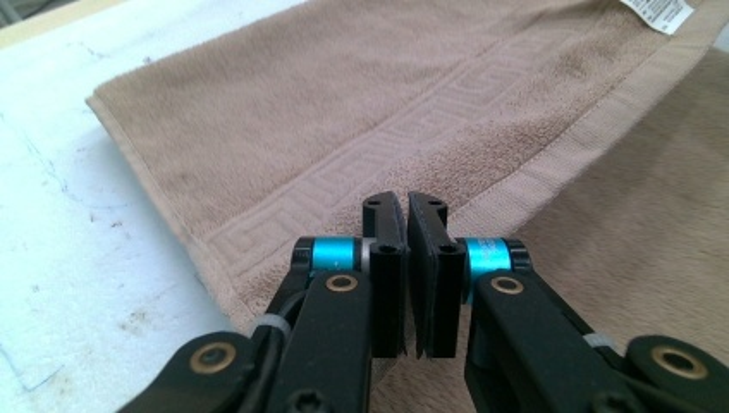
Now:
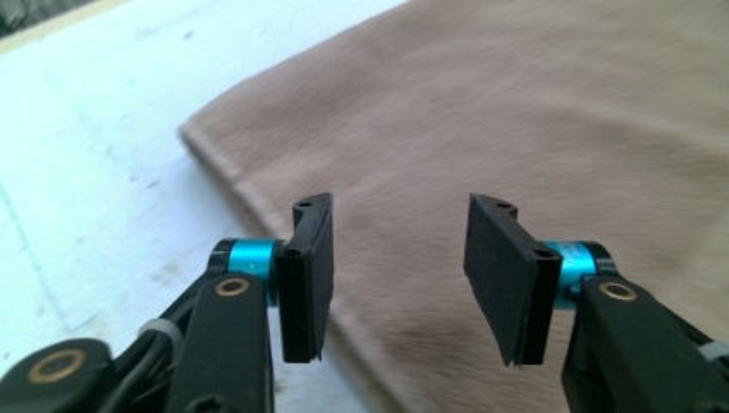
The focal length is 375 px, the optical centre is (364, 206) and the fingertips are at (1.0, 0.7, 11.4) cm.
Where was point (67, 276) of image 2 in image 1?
[23, 328]
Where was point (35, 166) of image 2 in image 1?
out of view
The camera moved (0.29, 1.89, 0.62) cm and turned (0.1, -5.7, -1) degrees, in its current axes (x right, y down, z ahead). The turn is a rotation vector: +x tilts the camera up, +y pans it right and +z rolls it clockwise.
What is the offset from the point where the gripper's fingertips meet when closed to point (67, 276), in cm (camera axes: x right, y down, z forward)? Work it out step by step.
In image 1: (23, 328)
Lens distortion: small
Corrected for the turn = (23, 328) rotated by (-0.1, 5.7, 1) degrees = (84, 314)
Shift in y = 314 - 276 = 38 px
Pixels from centre = 314 - 206 = 108 px
Depth = (focal length · move down - pixels from centre · move ahead) / shift = (375 · 1.89 - 108 · 0.62) / 38 = (708.75 - 66.96) / 38 = 641.79 / 38 = 16.9 cm
Right of the camera ≈ -13.6 cm
Down from the camera ≈ 3.2 cm
Offset = (right, down, depth) - fingertips = (-13.6, 3.2, 16.9) - (1.0, 0.7, 11.4) = (-14.6, 2.5, 5.5) cm
Between the fingers? no
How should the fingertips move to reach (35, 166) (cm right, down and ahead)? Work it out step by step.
In image 1: out of view, so can't triangulate
Depth ≈ 20.7 cm
Right of the camera ≈ -18.4 cm
Down from the camera ≈ -2.3 cm
Offset = (right, down, depth) - fingertips = (-18.4, -2.3, 20.7) - (1.0, 0.7, 11.4) = (-19.4, -3.0, 9.3) cm
Between the fingers? no
